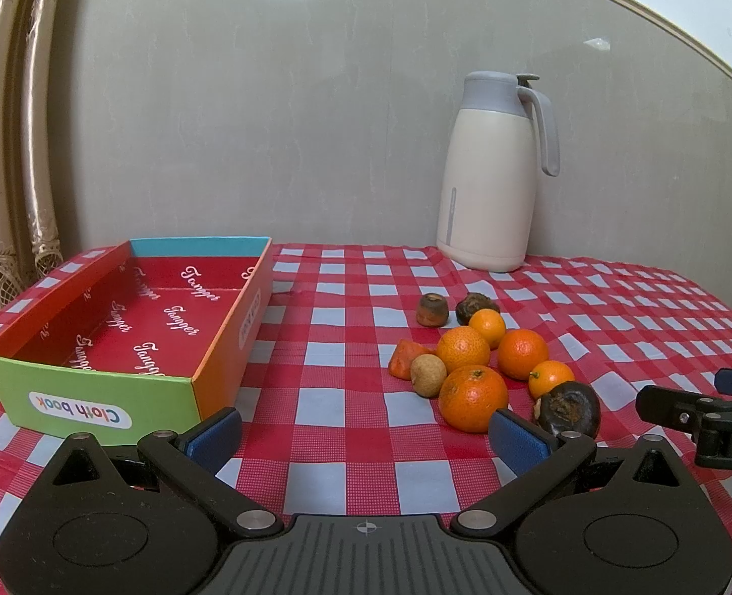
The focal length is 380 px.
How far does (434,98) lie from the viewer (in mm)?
512

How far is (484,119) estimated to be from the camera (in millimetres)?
411

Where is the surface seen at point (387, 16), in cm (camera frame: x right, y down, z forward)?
(3.2, -42.7, 45.5)

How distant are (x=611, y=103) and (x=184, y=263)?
2.361ft

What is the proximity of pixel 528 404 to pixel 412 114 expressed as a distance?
45.4 cm

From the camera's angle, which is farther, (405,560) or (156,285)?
(156,285)

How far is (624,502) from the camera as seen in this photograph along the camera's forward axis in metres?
0.053

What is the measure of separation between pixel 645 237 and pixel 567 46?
404 mm

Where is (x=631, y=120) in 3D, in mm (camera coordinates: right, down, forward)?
(493, -340, 518)

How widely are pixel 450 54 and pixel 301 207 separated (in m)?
0.341

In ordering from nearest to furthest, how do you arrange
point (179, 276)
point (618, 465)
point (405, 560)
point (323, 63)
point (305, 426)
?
point (405, 560) → point (618, 465) → point (305, 426) → point (179, 276) → point (323, 63)

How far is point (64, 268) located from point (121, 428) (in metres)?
0.425

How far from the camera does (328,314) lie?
34.5cm

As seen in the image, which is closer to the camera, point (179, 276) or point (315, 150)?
point (179, 276)

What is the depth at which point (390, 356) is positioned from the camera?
11.30 inches

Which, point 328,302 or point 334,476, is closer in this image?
point 334,476

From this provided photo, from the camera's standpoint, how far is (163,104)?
1.589 feet

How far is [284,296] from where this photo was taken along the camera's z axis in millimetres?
377

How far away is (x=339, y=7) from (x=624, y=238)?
2.135 feet

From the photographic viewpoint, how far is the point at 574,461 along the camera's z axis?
0.075 meters

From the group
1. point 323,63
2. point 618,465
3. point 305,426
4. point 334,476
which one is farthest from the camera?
point 323,63

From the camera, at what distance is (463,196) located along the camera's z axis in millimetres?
454

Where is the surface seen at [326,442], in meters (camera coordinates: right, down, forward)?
(-0.022, 0.081, 0.200)
